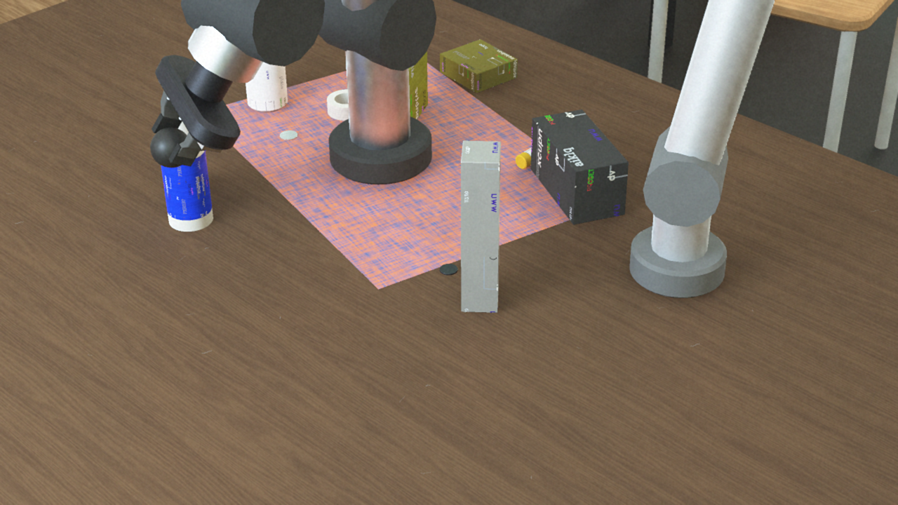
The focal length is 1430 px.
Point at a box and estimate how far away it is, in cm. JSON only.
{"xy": [478, 66], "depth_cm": 193.5}
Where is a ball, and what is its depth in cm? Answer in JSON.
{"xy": [166, 145], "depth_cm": 148.6}
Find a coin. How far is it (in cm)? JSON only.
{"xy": [448, 269], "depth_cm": 158.5}
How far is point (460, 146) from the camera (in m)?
1.81
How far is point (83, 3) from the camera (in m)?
2.19
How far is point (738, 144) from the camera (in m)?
1.81
